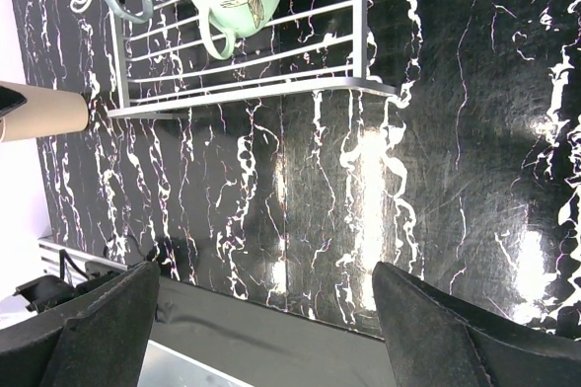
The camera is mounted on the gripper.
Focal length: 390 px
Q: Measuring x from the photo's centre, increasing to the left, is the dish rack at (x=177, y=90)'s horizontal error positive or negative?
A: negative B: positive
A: B
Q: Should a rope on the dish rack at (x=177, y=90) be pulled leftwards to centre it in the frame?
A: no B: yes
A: A
